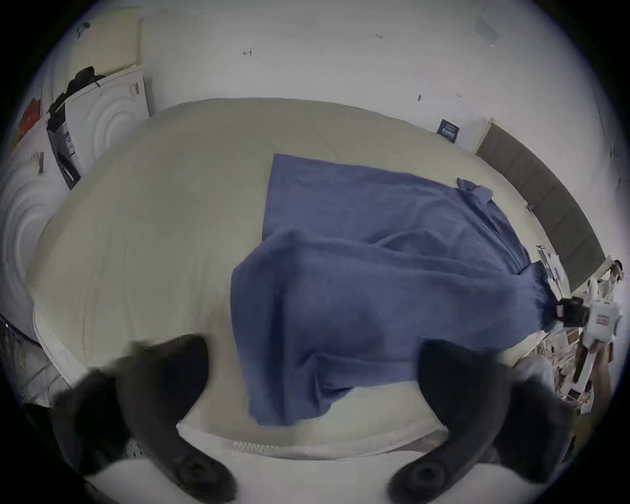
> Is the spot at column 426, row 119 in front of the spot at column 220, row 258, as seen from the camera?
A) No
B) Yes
A
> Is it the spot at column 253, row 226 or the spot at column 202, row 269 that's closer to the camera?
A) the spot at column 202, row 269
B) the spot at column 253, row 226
A
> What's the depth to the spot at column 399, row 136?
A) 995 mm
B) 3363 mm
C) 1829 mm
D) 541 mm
D
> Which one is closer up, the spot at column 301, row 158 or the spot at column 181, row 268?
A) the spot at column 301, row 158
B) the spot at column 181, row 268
B
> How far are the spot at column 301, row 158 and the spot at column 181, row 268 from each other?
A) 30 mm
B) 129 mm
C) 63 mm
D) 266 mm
D
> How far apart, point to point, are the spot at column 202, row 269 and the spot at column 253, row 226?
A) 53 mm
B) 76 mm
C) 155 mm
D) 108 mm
B
